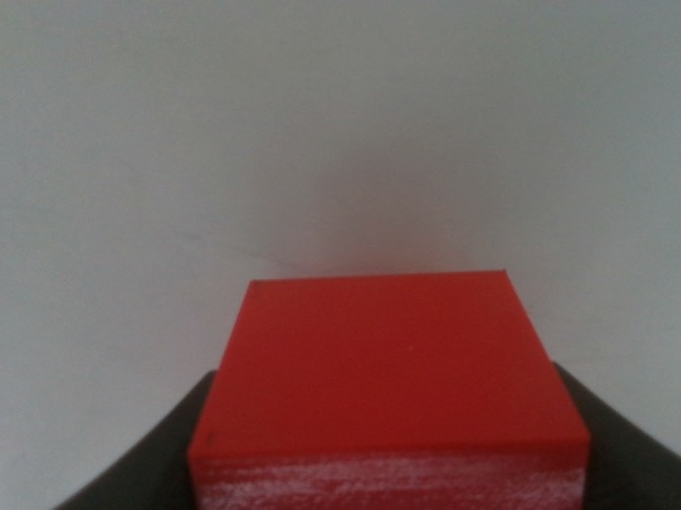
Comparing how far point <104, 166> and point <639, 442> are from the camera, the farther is point <104, 166>.
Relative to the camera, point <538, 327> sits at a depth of 15.2 cm.
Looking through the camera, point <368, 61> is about 12.9 cm away.
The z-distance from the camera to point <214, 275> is 14.3 cm.
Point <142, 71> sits 12.7 cm from the camera.
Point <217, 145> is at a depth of 13.3 cm.
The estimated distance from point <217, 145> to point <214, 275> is 2.9 cm.
